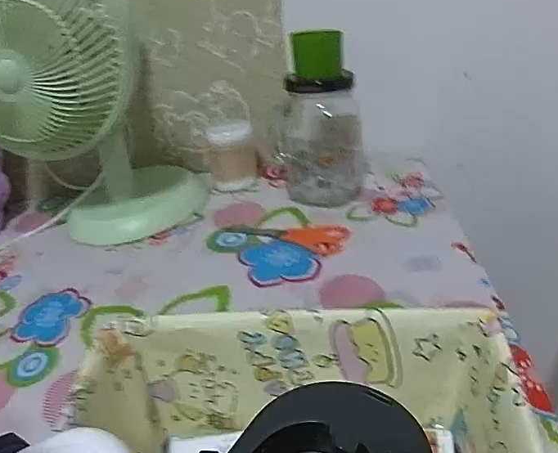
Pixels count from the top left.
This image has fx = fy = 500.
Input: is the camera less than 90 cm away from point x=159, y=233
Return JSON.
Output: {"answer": true}
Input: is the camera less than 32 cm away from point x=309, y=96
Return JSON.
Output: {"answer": false}
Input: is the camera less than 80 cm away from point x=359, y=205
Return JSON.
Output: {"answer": true}
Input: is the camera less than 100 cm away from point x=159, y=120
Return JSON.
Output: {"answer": true}
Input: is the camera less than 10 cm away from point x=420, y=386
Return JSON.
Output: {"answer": false}
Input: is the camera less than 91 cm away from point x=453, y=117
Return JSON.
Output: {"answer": true}
